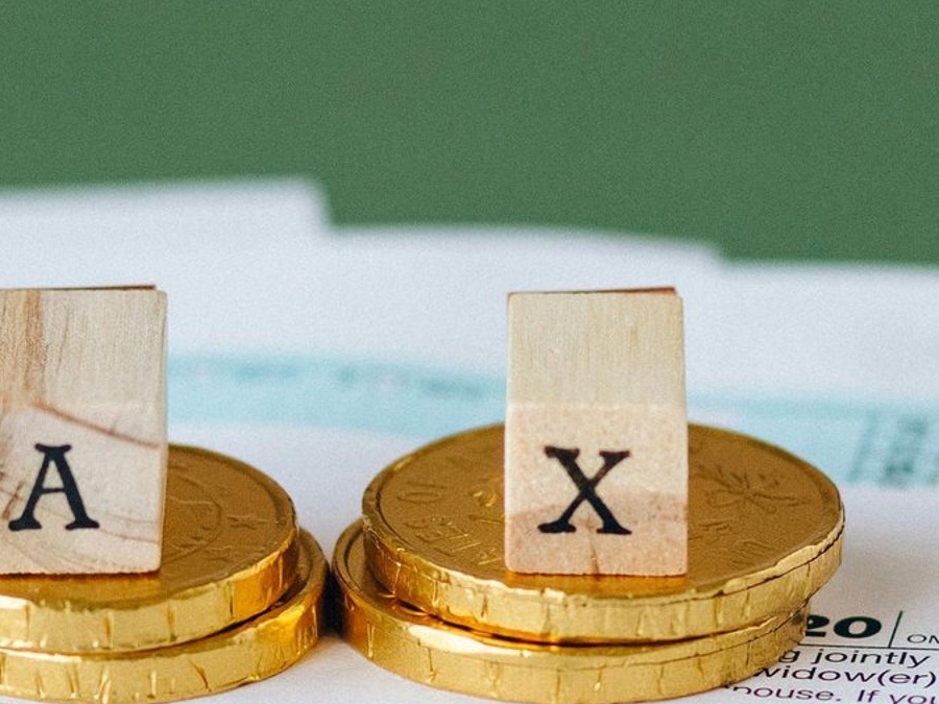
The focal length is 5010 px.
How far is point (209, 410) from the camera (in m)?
0.412
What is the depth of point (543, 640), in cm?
36.2
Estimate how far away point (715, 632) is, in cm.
36.2
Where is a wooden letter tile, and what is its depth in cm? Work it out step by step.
Location: (71, 434)
Opposite edges: (63, 572), (80, 293)
Size in the image = √((80 − 63)² + (572 − 293)²) = 280 px
Actual size ≈ 2.0 cm
Distance from the camera = focal length × actual size ÷ size in the image = 5010 × 2.0 ÷ 280 = 35.8 cm
